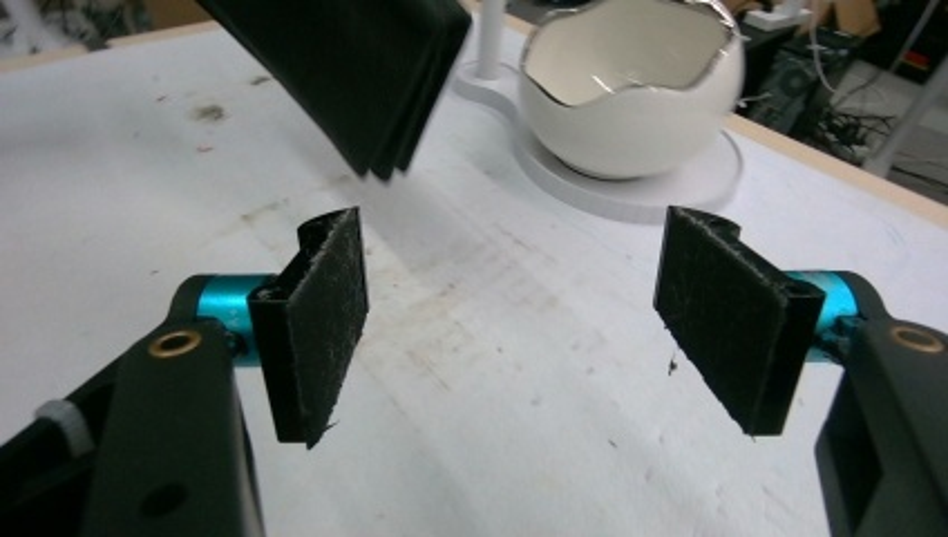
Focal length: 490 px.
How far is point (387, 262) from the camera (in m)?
0.278
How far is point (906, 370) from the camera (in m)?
0.062
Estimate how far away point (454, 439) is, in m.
0.206
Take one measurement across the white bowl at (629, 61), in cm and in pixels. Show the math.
Real size ~ 12.6 cm
Edge pixels: (519, 89), (738, 89)
Size in pixels = 738 - 519 = 219 px
